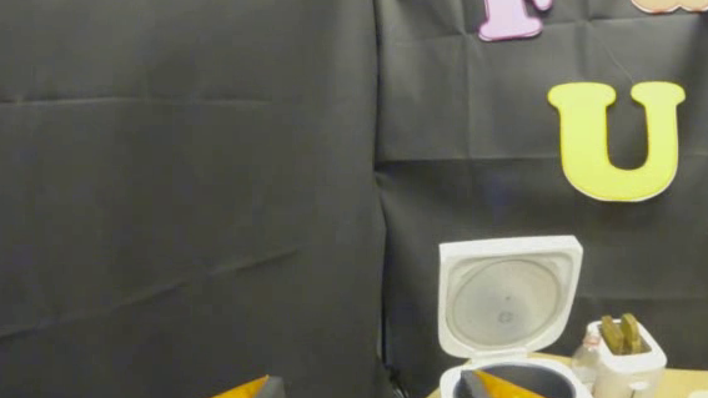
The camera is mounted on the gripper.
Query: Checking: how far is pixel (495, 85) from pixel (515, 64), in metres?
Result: 0.092
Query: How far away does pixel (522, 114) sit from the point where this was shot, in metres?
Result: 0.987
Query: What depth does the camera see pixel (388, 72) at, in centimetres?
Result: 123.3
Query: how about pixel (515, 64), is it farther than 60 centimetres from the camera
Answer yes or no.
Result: yes
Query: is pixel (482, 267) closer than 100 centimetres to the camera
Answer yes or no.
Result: yes
